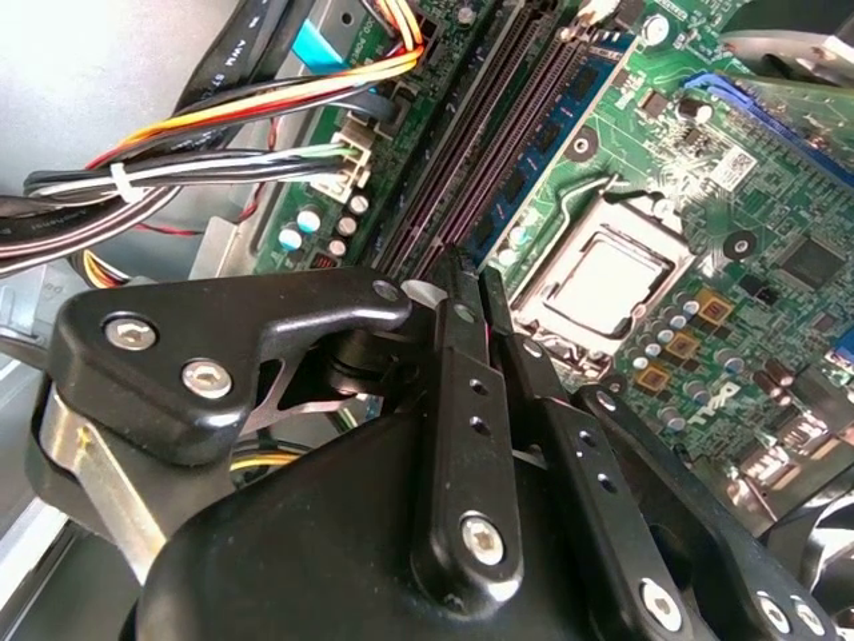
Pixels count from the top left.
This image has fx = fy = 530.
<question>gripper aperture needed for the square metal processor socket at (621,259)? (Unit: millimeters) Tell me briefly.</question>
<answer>The estimated width of the square metal processor socket at (621,259) is 56mm.</answer>
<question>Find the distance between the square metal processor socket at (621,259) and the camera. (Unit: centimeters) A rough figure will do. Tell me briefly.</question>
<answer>From the viewpoint of this photo, the square metal processor socket at (621,259) is 19cm away.</answer>
